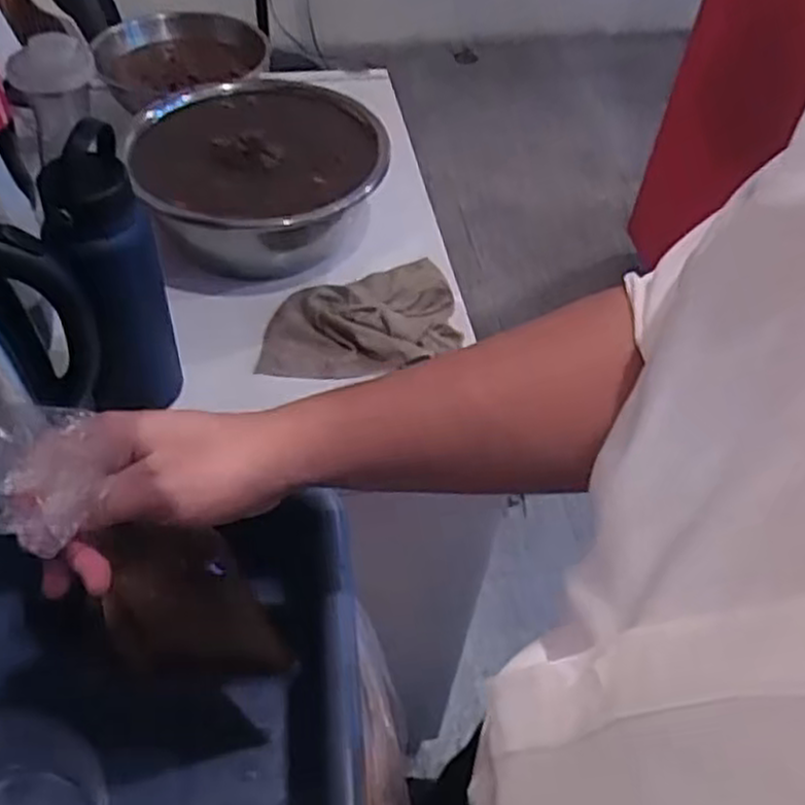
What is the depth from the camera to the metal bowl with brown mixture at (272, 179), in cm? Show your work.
Edges: (122, 158), (391, 156)
Actual size across the line of sight ≈ 30.0 cm
Apparent size = √((391 − 122)² + (158 − 156)²) = 269 px
Focal length ≈ 810 px
Distance = focal length × actual size / apparent size = 810 × 30.0 / 269 = 90.3 cm
